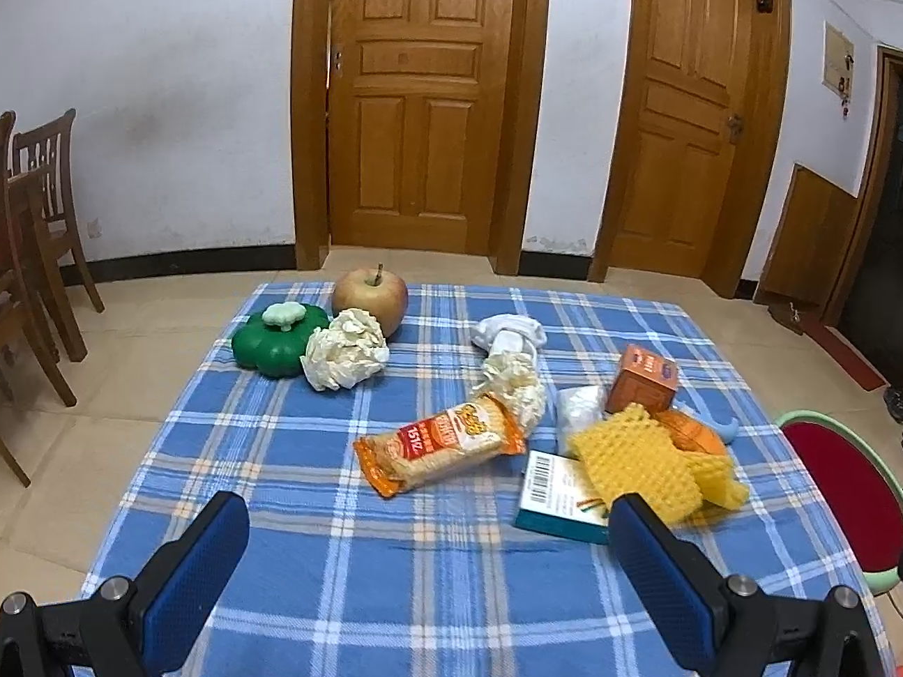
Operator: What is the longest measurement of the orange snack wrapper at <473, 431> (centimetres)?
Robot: Best guess, 10.2 centimetres.
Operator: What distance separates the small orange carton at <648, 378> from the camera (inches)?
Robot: 11.7 inches or so.
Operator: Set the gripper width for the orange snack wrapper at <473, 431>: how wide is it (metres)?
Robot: 0.037 metres, roughly.
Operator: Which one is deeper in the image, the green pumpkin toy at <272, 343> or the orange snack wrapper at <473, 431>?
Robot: It would be the green pumpkin toy.
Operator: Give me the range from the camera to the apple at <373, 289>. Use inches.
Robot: 14.4 inches from the camera.
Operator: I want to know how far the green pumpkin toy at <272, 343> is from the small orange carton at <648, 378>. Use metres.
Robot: Close to 0.301 metres.
